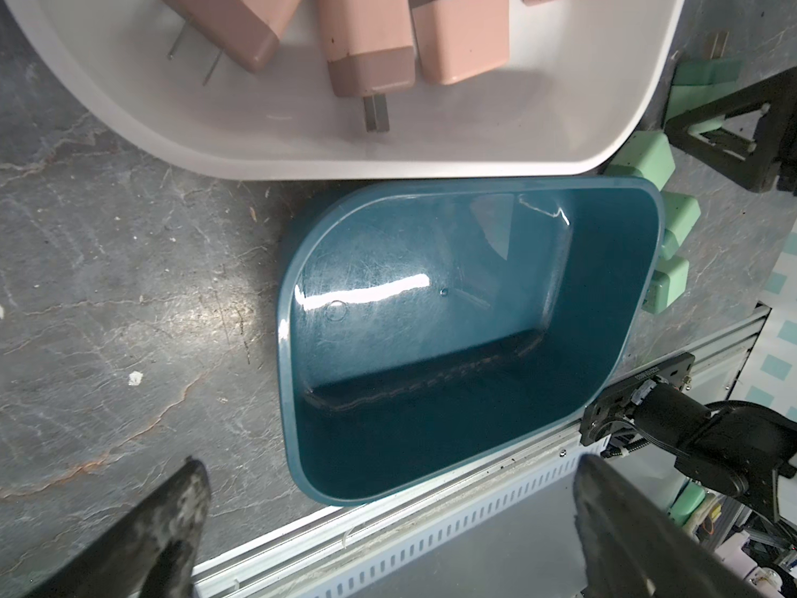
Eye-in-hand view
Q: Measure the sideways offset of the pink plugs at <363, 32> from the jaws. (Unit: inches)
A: left: 0.3 in
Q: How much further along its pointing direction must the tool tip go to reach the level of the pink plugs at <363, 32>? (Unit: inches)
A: approximately 4.1 in
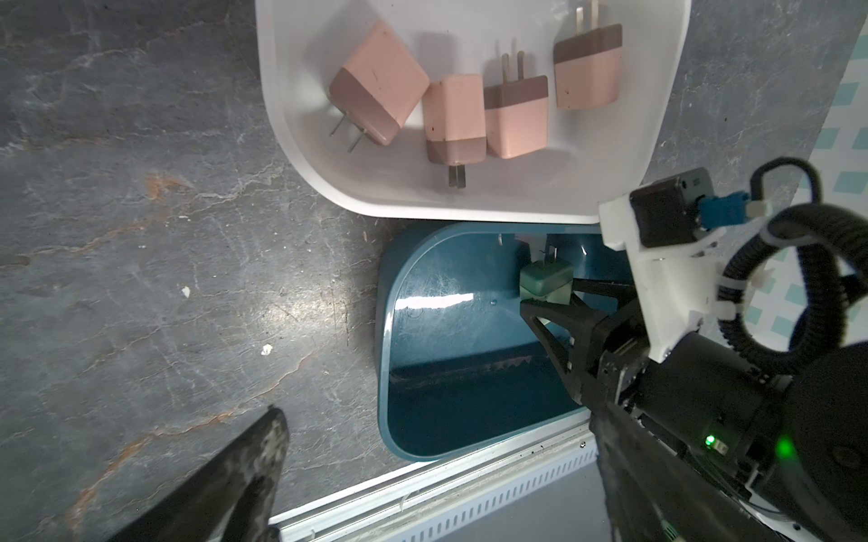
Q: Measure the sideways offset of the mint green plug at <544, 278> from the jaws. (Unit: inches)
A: right: 3.5 in
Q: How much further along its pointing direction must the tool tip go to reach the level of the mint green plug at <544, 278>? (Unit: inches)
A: approximately 6.2 in
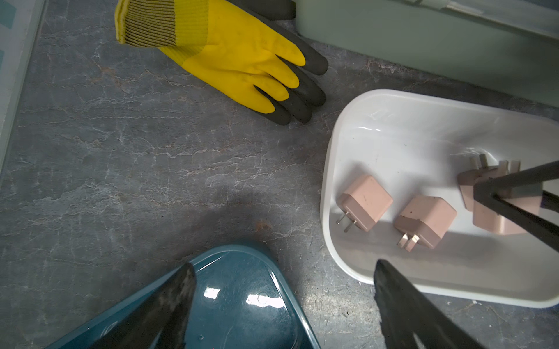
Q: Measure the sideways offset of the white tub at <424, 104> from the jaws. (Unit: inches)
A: right: 5.2 in
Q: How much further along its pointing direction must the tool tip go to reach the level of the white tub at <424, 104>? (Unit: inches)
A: approximately 4.8 in
